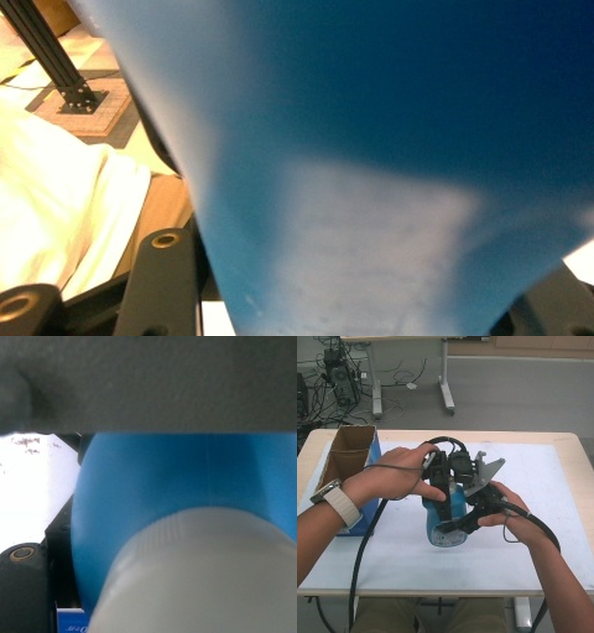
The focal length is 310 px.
Prompt: Along the viewing direction, how far away is pixel (x=69, y=60)?
Response: 1.38 m

Prompt: the depth at pixel (x=68, y=50)?
Response: 1.91 m

Prompt: How far away does pixel (x=80, y=57) sit from the point where this was shot?
Response: 1.83 m

Prompt: Nearer to camera: pixel (x=94, y=40), or pixel (x=114, y=83)?
Response: pixel (x=114, y=83)

Prompt: Give me the depth of pixel (x=117, y=285).
Response: 0.07 m

Prompt: From the camera, how far is pixel (x=132, y=281)?
Response: 0.06 m

Prompt: Roughly how far is pixel (x=94, y=40) from pixel (x=80, y=57) in the actual scene?
Response: 0.24 m

